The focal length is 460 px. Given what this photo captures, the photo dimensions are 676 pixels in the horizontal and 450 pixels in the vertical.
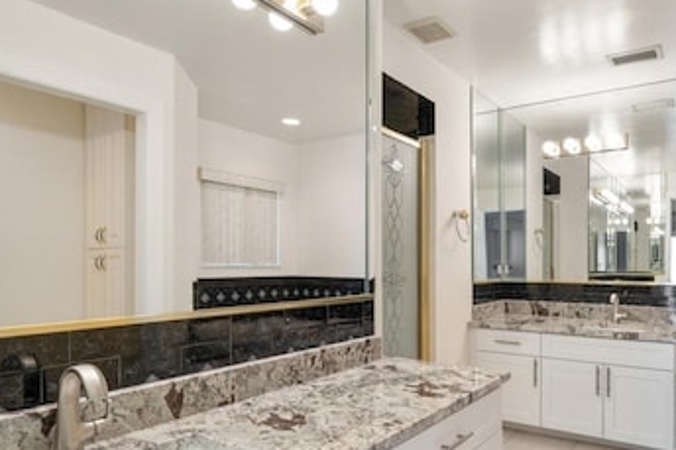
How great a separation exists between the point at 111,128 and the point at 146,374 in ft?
1.99

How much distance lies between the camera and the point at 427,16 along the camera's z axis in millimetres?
2479

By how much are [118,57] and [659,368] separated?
2.87 meters

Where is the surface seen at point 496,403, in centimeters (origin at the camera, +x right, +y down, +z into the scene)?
(58, 65, 153)

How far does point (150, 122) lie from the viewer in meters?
1.37

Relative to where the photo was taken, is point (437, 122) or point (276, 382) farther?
point (437, 122)

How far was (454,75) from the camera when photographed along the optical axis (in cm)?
312

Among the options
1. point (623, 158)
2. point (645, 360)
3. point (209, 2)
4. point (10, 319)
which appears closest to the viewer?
point (10, 319)

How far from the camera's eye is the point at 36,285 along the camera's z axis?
1.15 m

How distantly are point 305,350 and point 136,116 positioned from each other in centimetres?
87

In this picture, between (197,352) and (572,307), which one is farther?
(572,307)

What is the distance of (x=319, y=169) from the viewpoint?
1.81m

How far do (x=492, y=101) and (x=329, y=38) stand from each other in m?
2.04

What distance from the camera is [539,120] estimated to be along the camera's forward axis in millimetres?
3647

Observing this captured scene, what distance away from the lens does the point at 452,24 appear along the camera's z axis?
8.27 feet

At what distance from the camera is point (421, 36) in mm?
2655

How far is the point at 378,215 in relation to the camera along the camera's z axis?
6.69 ft

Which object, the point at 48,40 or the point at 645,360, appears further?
the point at 645,360

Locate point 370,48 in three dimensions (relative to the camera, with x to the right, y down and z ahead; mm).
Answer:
(177, -741, 2112)

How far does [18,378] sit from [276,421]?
0.54 metres

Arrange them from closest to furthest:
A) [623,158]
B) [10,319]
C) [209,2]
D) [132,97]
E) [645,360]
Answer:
[10,319] → [132,97] → [209,2] → [645,360] → [623,158]

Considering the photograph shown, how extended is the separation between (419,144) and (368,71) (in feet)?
2.43

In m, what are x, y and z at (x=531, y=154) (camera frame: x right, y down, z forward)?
(1.65, -0.58, 3.71)
